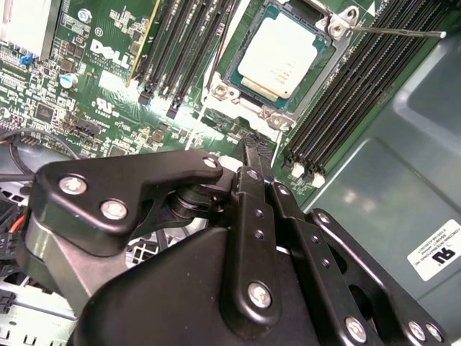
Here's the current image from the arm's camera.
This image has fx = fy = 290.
Prompt: Moving a pointer rightward across the image, is the thin locking lever reached after the cpu?
Response: Yes

Prompt: From the camera's perspective, is 'to the left of the thin locking lever' a wrong description of where the cpu is?
Response: No

